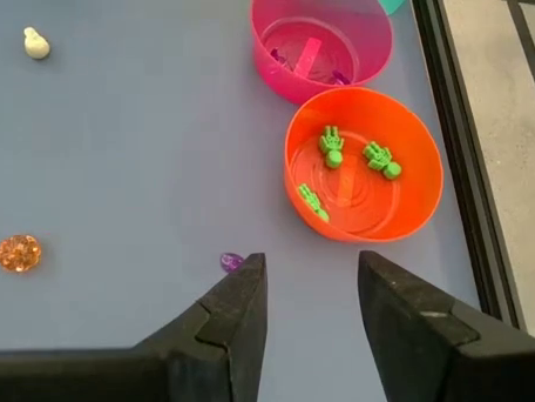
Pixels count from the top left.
Input: Is the 29 cm opening of the gripper too small for the orange bowl near x=378, y=209?
a. No
b. Yes
Output: a.
Input: Should the orange bowl near x=378, y=209 be moved right or left so that it lands in the horizontal middle of the photo?
a. left
b. right
Output: a.
Input: To reach the pink bowl near x=324, y=39 in this image, which way should the orange bowl near x=378, y=209 go vertically?
a. up
b. down
Output: a.
